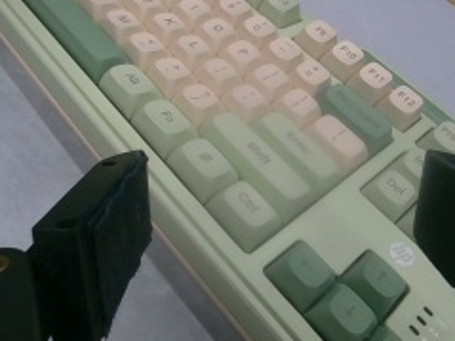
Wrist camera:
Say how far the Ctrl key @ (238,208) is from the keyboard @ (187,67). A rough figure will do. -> approximately 77 millimetres
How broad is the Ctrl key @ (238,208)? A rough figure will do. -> approximately 22 millimetres
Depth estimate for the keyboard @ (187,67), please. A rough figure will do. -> approximately 186 millimetres
